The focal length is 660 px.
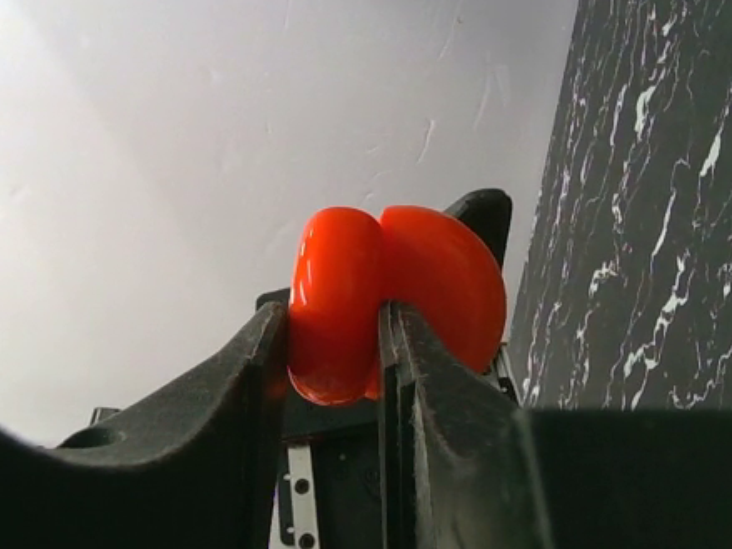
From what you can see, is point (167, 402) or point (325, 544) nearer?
point (167, 402)

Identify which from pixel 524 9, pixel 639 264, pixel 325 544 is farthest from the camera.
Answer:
pixel 524 9

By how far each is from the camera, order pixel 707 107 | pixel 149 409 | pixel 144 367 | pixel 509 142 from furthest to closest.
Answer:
pixel 144 367 → pixel 509 142 → pixel 707 107 → pixel 149 409

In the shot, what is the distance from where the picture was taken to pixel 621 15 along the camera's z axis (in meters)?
0.56

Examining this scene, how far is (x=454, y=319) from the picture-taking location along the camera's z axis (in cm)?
15.1

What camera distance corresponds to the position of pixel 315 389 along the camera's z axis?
147 mm

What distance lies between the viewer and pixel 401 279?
151 mm

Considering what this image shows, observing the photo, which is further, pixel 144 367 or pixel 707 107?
pixel 144 367

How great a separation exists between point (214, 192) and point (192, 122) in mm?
91

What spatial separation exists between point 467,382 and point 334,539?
178 mm

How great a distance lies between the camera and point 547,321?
0.69 metres

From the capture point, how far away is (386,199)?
32.51 inches

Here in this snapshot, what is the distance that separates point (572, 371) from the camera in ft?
1.95

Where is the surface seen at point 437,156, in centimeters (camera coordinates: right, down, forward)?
(8.8, -14.6, 80.0)

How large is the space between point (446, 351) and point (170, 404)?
0.04 metres

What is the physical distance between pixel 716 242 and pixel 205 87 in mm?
606

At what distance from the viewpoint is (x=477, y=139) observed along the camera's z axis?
78.9cm

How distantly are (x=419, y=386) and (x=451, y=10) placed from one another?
723 millimetres

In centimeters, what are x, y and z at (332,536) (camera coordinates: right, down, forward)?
(-1.2, 9.7, 24.9)

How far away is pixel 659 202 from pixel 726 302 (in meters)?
0.12

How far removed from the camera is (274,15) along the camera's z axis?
0.75 metres

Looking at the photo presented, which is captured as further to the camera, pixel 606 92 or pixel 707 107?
pixel 606 92

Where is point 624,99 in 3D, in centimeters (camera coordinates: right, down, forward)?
(21.6, -14.7, 53.8)
